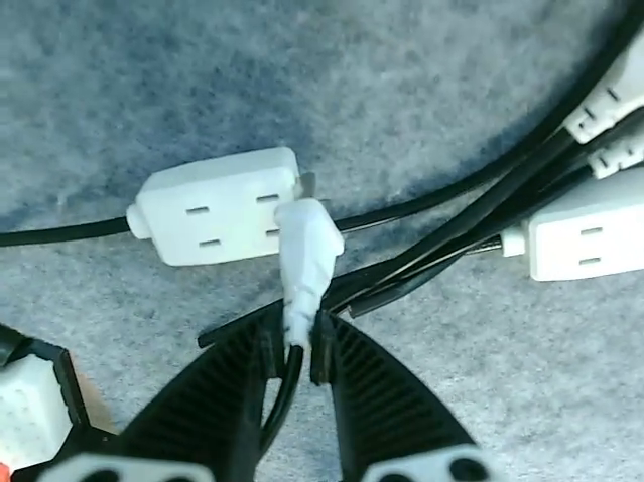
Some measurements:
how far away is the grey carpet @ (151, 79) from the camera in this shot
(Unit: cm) 14.0 cm, roughly.
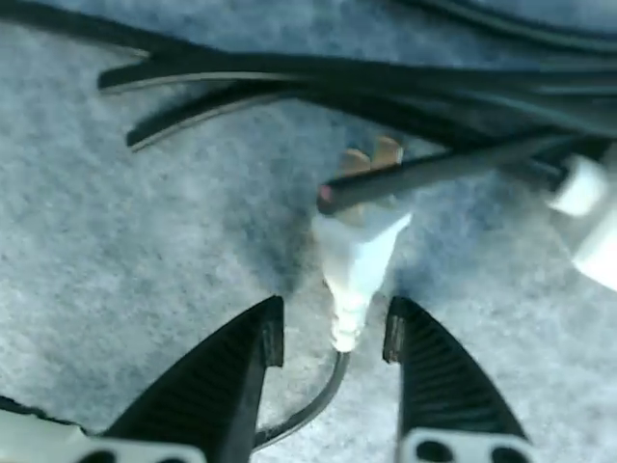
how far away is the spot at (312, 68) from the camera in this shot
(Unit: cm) 9.1 cm, roughly.
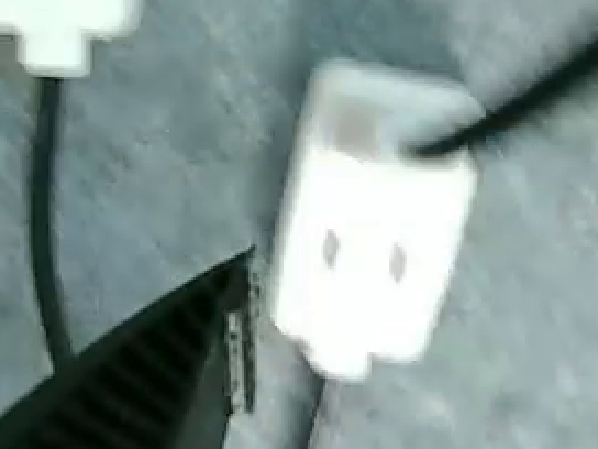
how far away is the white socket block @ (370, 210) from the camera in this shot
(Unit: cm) 18.8 cm, roughly.
